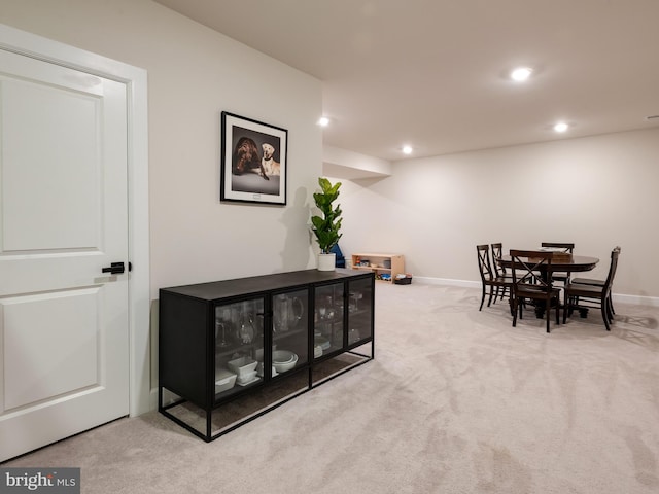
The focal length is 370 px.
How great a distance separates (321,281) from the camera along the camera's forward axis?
2604 mm

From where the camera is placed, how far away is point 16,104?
1754 mm

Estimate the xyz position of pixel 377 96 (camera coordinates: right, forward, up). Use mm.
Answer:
(508, 3938, 1602)

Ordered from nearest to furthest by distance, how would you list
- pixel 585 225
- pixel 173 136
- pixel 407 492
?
pixel 407 492 → pixel 173 136 → pixel 585 225

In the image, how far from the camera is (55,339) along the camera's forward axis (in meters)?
1.90

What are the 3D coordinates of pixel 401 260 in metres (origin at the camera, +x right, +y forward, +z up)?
(1.44, 7.47, -0.28)

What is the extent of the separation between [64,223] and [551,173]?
20.9ft

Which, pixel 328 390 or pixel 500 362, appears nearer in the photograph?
pixel 328 390

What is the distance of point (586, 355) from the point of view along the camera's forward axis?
3.24 metres

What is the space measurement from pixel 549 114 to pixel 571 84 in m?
0.98

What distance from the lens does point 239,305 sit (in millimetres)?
2176

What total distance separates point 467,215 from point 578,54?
3934mm

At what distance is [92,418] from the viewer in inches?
80.6

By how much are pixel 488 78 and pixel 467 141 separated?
8.48 feet

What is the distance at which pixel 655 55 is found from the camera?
2961 mm

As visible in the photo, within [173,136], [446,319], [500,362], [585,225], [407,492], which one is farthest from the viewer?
[585,225]

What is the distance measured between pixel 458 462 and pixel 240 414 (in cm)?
124

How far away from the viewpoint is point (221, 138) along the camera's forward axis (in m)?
2.58

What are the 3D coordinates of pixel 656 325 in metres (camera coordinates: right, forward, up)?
(3.70, 4.20, -0.89)

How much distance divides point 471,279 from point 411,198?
195 cm

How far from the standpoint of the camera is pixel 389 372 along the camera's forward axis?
2.88 metres

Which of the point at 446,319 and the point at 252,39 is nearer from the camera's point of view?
the point at 252,39
